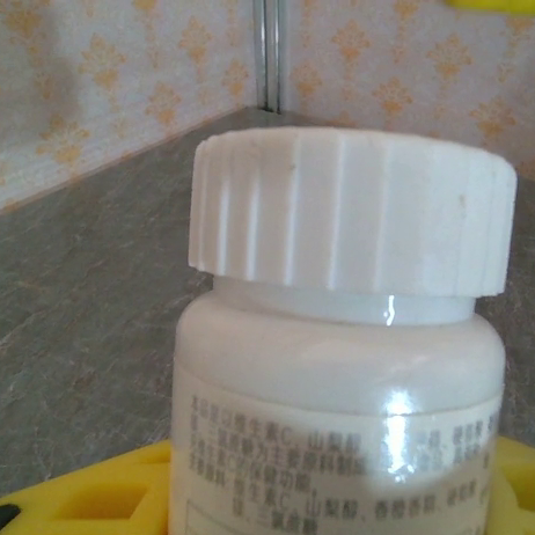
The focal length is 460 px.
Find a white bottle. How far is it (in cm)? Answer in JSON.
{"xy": [339, 365], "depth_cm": 4.9}
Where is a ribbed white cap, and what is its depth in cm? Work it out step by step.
Pixel: (352, 211)
Opposite edges: (345, 291), (359, 131)
Size in pixels = sqrt((359 - 345)^2 + (291 - 131)^2) = 161 px
Actual size: about 1.6 cm
Distance = focal length * actual size / size in pixels = 460 * 1.6 / 161 = 4.6 cm
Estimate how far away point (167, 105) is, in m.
0.57
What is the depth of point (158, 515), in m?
0.06
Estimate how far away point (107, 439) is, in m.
0.25
